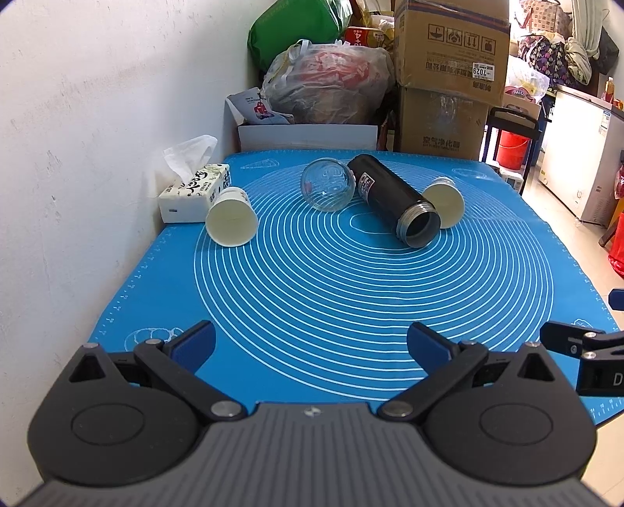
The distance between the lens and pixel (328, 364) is 24.4 centimeters.
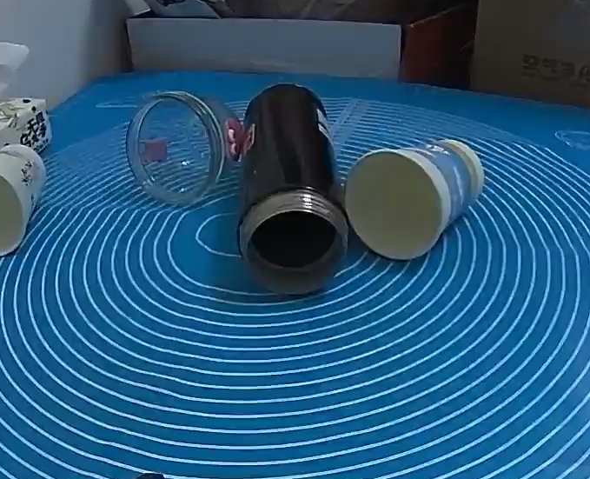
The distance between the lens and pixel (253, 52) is 75.2 centimeters.
